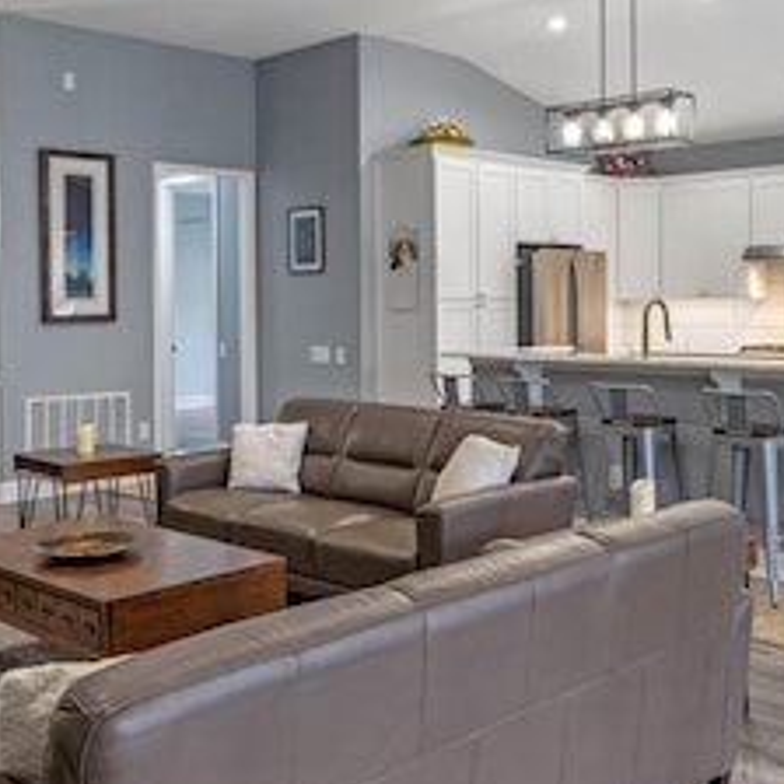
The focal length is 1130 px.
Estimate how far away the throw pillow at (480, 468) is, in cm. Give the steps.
Opposite edges: (435, 478), (520, 457)
Real size ≈ 35.0 cm
Size in the image = √((520 - 435)² + (478 - 457)²) = 88 px
Depth = focal length · real size / size in the image = 1130 · 35.0 / 88 = 449.4 cm
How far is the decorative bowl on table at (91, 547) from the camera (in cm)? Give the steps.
Opposite edges: (37, 550), (135, 543)
Real size ≈ 35.1 cm
Size in the image = √((135 - 37)² + (550 - 543)²) = 98 px
Depth = focal length · real size / size in the image = 1130 · 35.1 / 98 = 404.7 cm
